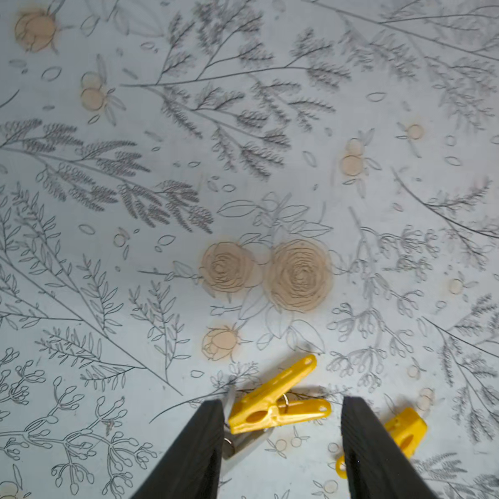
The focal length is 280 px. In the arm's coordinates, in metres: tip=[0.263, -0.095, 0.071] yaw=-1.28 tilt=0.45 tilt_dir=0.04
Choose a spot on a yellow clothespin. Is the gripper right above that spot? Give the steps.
Yellow clothespin: pixel (258, 413)
Spot straight below the gripper: (263, 343)
Gap right in the picture ≈ -0.003 m
Gap up in the picture ≈ -0.032 m
Picture right, in the arm's axes = (cos(yaw), sin(yaw)) = (cos(-1.28), sin(-1.28)) = (0.287, -0.958)
Picture up, in the arm's axes = (-sin(yaw), cos(yaw)) = (0.958, 0.287)
Move = gap right · picture right + gap up · picture up = -0.003 · (0.287, -0.958) + (-0.032) · (0.958, 0.287) = (-0.032, -0.006) m
New position = tip + move = (0.263, -0.095) + (-0.032, -0.006) = (0.231, -0.101) m
Length of the move = √((-0.032)² + (-0.006)²) = 0.033 m
Lined up (within 0.02 m)? 0.033 ≥ 0.02, so no
